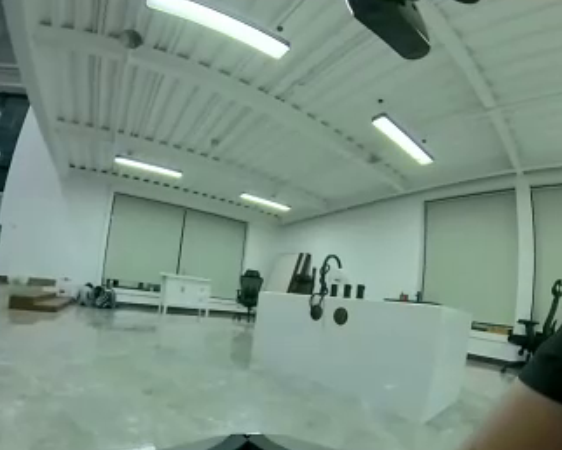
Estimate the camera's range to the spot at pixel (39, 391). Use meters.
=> 0.647 meters
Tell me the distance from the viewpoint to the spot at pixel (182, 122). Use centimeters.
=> 376.4 centimeters
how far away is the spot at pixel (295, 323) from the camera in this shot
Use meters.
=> 1.769 meters
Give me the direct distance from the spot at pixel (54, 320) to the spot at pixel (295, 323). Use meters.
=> 2.619 meters
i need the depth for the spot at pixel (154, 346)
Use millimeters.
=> 1801 millimeters
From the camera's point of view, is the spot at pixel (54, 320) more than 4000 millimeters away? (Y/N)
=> N
